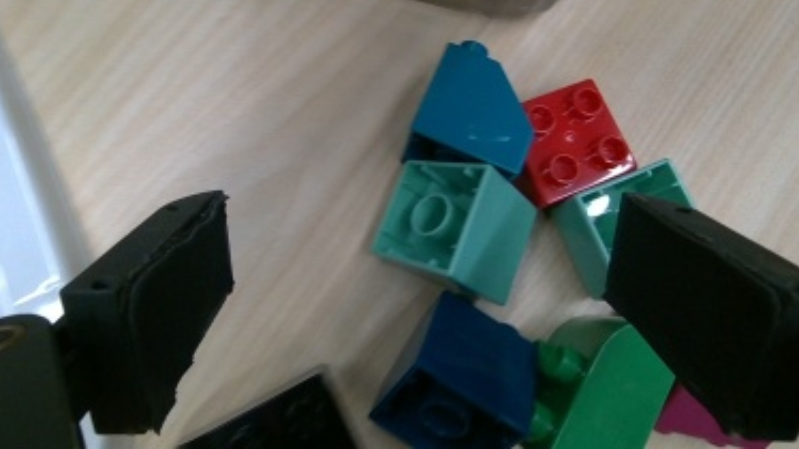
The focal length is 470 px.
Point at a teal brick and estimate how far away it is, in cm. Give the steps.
Pixel: (456, 229)
Endpoints: (394, 195), (525, 249)
Apparent span = sqrt((525 - 394)**2 + (249 - 195)**2) = 142 px
Real span ~ 4.2 cm
Distance = focal length * real span / apparent span = 470 * 4.2 / 142 = 13.9 cm
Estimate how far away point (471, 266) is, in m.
0.12
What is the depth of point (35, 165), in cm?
14.4
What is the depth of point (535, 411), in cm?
11.4
